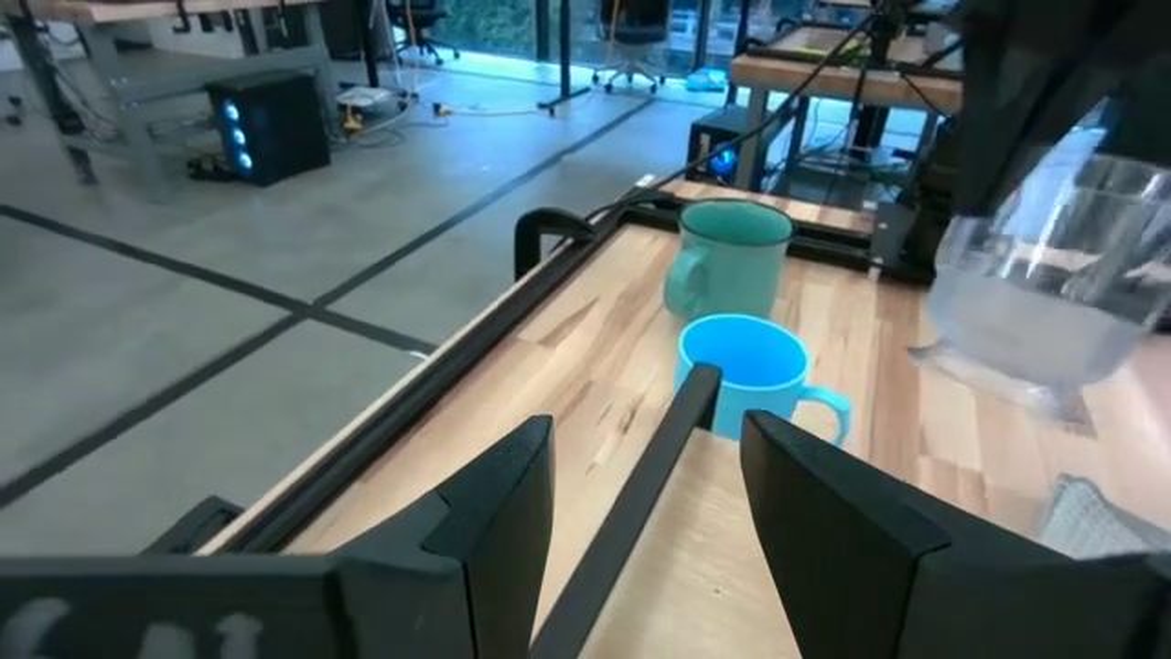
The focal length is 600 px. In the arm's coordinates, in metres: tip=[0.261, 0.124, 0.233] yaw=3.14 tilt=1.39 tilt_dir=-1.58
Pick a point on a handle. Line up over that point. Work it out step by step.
Handle: at (815, 394)
Going straight down, the gripper lands: below the image
Offset right in the image ≈ 0.139 m
Offset up in the image ≈ 0.224 m
Image right, in the arm's axes = (cos(yaw), sin(yaw)) = (cos(3.14), sin(3.14)) = (-1.000, 0.002)
Image up, in the arm's axes = (-sin(yaw), cos(yaw)) = (-0.002, -1.000)
Move = offset right × image right + offset up × image up = 0.139 × (-1.000, 0.002) + 0.224 × (-0.002, -1.000) = (-0.139, -0.224) m
New position = tip + move = (0.261, 0.124) + (-0.139, -0.224) = (0.122, -0.100) m
Distance to move = √((-0.139)² + (-0.224)²) = 0.264 m
Already lined up (within 0.02 m)? 0.264 ≥ 0.02, so no
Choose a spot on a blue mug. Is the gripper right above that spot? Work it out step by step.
Blue mug: at (734, 341)
Going straight down, the gripper lands: below the image
Offset right in the image ≈ 0.100 m
Offset up in the image ≈ 0.286 m
Image right, in the arm's axes = (cos(yaw), sin(yaw)) = (cos(3.14), sin(3.14)) = (-1.000, 0.002)
Image up, in the arm's axes = (-sin(yaw), cos(yaw)) = (-0.002, -1.000)
Move = offset right × image right + offset up × image up = 0.100 × (-1.000, 0.002) + 0.286 × (-0.002, -1.000) = (-0.101, -0.286) m
New position = tip + move = (0.261, 0.124) + (-0.101, -0.286) = (0.160, -0.162) m
Distance to move = √((-0.101)² + (-0.286)²) = 0.303 m
Lined up (within 0.02 m)? 0.303 ≥ 0.02, so no
